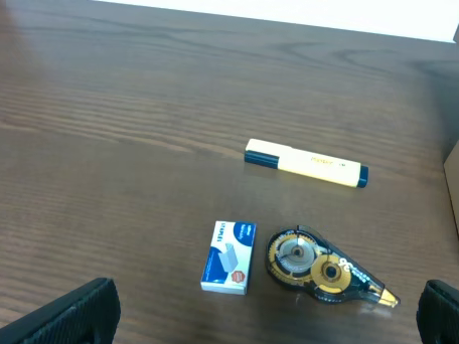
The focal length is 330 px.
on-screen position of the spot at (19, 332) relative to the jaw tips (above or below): Below.
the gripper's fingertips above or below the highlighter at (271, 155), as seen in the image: Below.
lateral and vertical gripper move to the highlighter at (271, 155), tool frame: Right by 5 millimeters / down by 41 millimeters.
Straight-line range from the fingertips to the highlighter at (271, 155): 221 millimeters.
